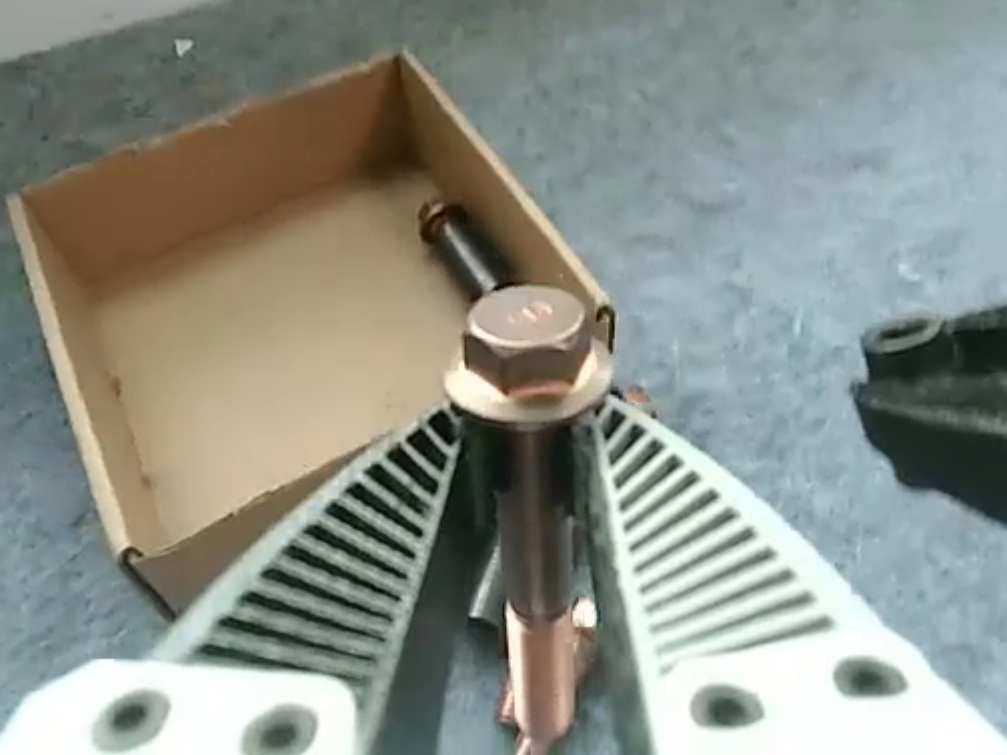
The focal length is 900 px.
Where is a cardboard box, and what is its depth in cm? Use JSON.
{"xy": [249, 313], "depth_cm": 33.7}
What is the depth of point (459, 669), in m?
0.258
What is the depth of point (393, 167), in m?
0.386
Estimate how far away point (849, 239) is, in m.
0.359
